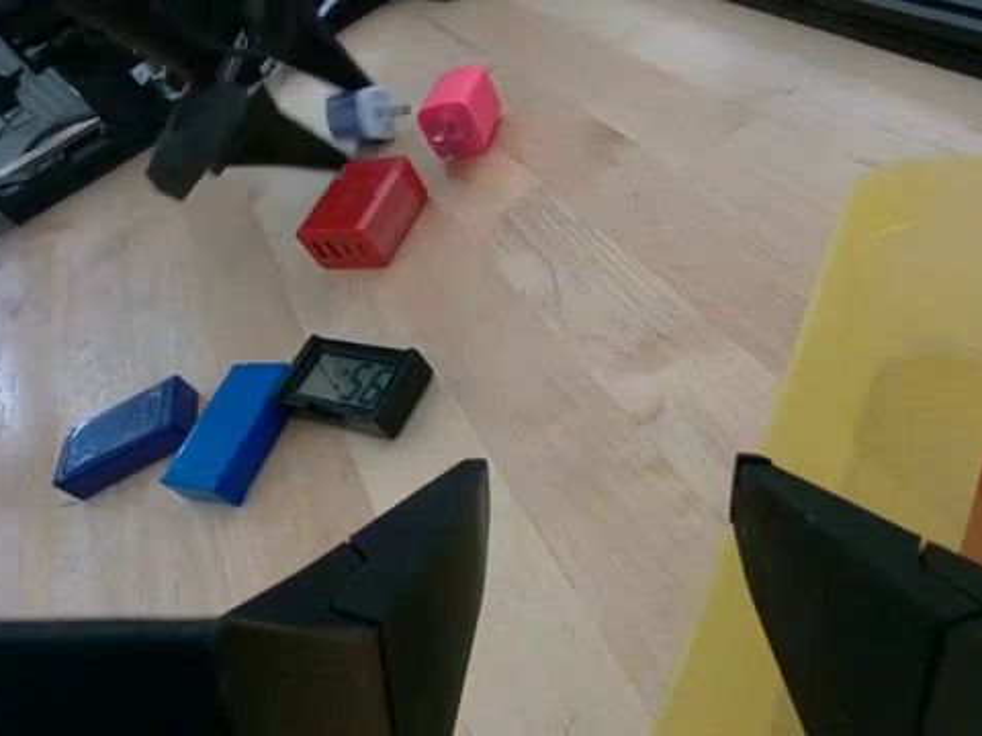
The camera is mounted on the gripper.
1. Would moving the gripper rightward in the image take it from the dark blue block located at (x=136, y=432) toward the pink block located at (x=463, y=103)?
yes
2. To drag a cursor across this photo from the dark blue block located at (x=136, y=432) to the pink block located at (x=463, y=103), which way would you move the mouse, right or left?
right
